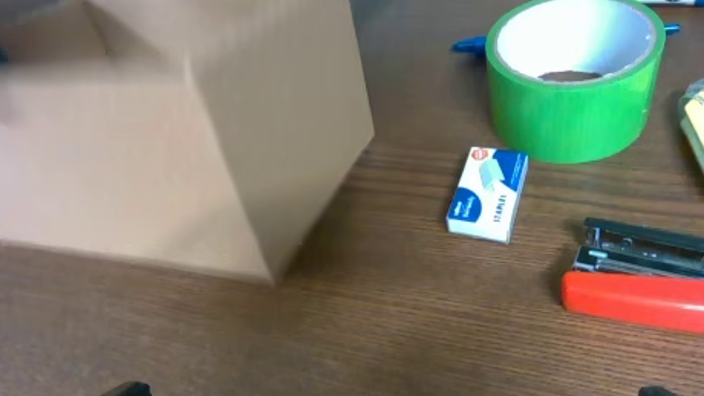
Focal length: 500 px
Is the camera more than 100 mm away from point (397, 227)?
yes
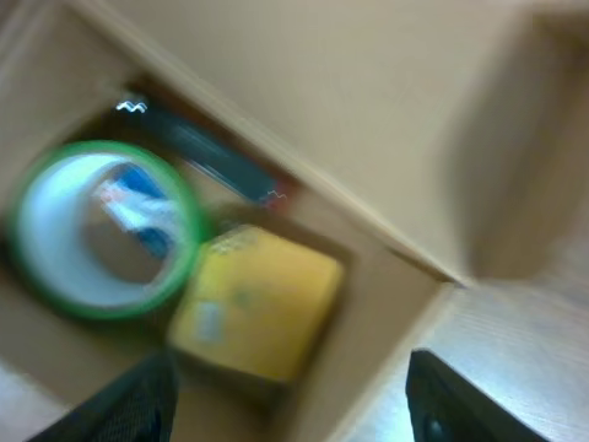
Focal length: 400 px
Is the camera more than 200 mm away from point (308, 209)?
yes
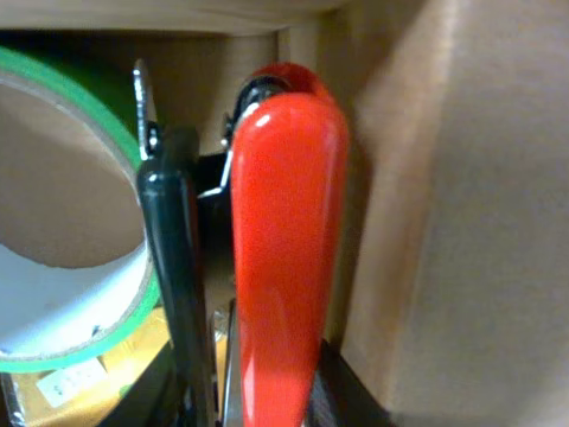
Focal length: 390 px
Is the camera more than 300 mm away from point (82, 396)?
no
